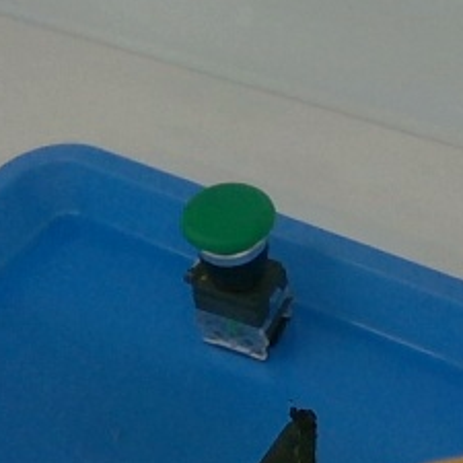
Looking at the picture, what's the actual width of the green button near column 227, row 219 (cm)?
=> 3.7cm wide.
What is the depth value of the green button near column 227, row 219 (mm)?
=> The camera is 323mm from the green button near column 227, row 219.
